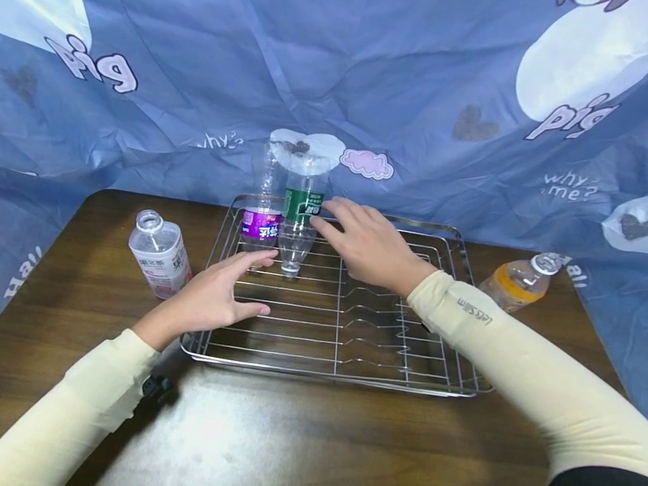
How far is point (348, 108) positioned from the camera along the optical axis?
43.9 centimetres

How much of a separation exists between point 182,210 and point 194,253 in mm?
143

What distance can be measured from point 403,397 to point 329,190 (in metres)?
0.386

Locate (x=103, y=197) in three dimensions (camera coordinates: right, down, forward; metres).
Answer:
(-0.447, -0.102, 0.653)

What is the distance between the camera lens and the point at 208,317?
377 millimetres

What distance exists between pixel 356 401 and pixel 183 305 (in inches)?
11.86

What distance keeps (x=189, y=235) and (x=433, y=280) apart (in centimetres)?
43.1

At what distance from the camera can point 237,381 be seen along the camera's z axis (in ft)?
1.594

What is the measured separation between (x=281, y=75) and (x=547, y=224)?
0.599 m

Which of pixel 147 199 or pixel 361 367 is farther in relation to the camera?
pixel 147 199

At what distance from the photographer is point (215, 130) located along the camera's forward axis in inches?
19.89

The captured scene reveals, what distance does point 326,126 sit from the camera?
1.550 ft

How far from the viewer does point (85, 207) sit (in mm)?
629

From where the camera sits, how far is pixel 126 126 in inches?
18.88

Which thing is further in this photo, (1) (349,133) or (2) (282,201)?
(2) (282,201)

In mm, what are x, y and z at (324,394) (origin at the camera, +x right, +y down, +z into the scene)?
(0, 247, 500)

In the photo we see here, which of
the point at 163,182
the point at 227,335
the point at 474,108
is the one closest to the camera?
the point at 474,108

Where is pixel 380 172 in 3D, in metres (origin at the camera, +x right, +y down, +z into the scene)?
(0.090, -0.129, 0.565)

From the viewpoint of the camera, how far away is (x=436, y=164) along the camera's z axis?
519 millimetres

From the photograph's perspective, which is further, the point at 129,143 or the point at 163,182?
the point at 163,182

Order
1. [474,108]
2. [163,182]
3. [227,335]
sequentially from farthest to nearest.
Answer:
[163,182] → [227,335] → [474,108]

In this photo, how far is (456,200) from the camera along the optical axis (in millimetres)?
642

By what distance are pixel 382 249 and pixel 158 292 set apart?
13.57 inches
